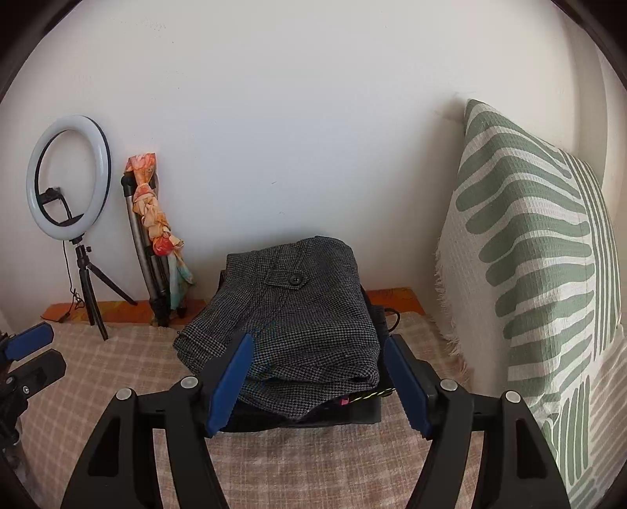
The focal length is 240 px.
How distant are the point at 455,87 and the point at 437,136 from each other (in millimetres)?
115

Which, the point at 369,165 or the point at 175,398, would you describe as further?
the point at 369,165

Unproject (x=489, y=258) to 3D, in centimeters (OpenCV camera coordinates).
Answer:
(26.4, -1.9, 29.8)

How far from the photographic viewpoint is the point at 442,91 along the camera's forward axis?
11.78 inches

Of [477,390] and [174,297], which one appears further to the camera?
[174,297]

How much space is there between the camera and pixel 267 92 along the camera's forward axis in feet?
0.968

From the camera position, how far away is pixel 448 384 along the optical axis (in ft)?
0.223

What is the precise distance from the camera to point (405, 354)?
0.294 ft

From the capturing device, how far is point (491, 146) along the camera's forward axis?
10.32 inches

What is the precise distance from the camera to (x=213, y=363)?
82 millimetres

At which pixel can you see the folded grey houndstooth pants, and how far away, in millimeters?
[298, 313], 274 millimeters

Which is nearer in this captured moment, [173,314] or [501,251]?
[501,251]

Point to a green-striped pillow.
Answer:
[541,266]

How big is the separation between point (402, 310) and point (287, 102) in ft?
1.446

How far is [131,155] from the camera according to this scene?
30.7 centimetres

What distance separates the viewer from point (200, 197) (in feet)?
1.233

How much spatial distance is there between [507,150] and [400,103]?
0.633 ft

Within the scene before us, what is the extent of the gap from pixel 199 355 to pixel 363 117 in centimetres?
40.9

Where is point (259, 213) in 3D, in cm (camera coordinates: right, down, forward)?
(-9.9, -10.0, 40.5)
